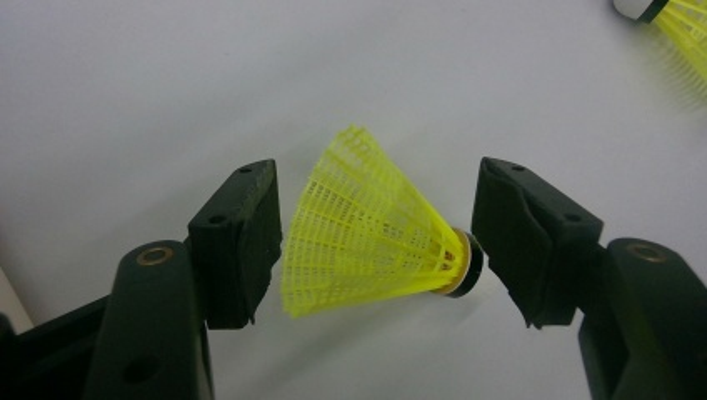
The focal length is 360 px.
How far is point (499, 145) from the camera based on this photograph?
0.567ft

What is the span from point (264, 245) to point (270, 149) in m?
0.073

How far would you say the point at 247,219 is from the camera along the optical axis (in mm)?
82

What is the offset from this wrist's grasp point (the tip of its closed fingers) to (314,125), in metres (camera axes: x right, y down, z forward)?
(-0.022, -0.028, 0.053)

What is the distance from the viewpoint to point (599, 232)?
2.87 inches

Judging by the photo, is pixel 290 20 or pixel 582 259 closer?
pixel 582 259

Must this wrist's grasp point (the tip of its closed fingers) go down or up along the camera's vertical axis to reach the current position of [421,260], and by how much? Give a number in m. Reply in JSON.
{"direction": "down", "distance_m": 0.026}

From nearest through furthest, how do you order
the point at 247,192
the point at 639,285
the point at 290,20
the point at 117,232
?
the point at 639,285 → the point at 247,192 → the point at 117,232 → the point at 290,20

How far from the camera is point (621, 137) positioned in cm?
18.4

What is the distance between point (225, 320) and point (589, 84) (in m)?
0.205

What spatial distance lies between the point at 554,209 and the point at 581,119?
133 mm

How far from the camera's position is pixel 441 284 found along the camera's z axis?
0.132 meters

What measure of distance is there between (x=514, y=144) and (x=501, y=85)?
0.099ft

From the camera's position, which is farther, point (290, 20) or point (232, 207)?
point (290, 20)

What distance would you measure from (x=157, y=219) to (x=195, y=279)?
0.087 m

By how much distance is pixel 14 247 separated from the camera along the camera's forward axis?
134 millimetres

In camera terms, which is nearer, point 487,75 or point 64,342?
point 64,342

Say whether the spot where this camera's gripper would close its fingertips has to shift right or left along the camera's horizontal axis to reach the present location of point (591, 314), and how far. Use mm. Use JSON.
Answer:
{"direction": "right", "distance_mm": 43}

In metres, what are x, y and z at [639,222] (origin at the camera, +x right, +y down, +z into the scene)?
(0.141, 0.011, 0.177)

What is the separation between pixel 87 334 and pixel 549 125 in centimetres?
19.5

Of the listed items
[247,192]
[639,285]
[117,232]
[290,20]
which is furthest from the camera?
[290,20]

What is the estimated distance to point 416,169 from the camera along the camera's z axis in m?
0.164

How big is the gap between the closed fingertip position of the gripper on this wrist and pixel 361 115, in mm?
66

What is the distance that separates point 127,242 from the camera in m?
0.140

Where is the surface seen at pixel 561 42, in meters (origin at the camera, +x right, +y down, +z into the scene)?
(0.109, -0.083, 0.189)

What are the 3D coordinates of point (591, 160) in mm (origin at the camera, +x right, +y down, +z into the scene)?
(118, -20, 179)

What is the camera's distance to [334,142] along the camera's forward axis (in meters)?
0.156
